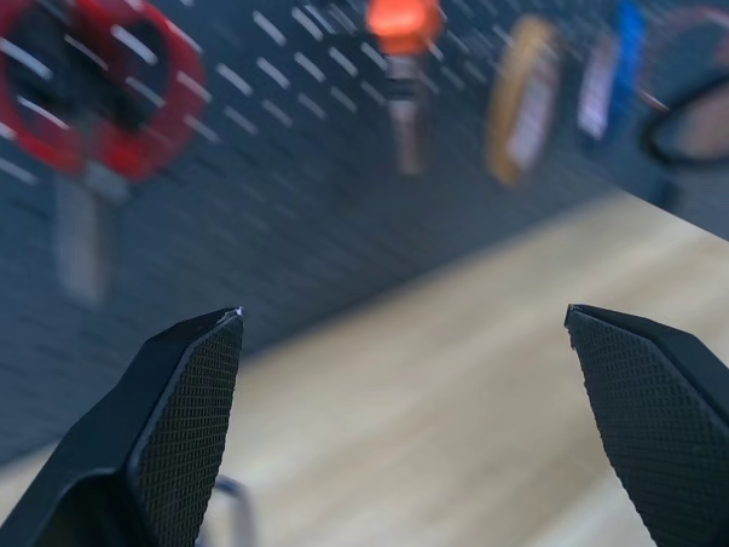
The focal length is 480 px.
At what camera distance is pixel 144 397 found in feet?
0.215

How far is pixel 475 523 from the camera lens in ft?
1.001

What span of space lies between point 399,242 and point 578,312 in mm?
333

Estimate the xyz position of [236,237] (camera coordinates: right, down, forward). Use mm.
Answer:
(-87, -24, 325)

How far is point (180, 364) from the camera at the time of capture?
72mm

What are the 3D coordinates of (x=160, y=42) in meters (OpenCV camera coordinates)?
(-0.095, -0.108, 0.223)

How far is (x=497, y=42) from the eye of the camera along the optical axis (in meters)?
0.342

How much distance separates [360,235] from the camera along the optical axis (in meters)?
0.397

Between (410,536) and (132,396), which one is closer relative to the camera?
(132,396)

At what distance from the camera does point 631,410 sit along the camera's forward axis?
3.18 inches

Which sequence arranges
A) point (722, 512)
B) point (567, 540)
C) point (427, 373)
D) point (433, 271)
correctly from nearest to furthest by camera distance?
point (722, 512)
point (567, 540)
point (427, 373)
point (433, 271)

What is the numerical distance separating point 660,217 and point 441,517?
483mm

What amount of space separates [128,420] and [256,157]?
253 millimetres

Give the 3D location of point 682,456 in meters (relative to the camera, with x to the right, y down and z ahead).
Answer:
(0.046, 0.027, 0.068)

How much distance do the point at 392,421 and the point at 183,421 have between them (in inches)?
12.18

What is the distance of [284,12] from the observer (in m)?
0.253

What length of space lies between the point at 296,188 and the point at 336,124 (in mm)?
50

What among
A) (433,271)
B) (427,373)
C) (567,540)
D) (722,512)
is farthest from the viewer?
(433,271)

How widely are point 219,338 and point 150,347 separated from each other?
0.014 meters

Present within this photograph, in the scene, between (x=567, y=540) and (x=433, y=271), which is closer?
(x=567, y=540)

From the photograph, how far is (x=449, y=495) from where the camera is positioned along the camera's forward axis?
0.319 meters

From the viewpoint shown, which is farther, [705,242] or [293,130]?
[705,242]

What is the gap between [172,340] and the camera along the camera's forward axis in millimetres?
79
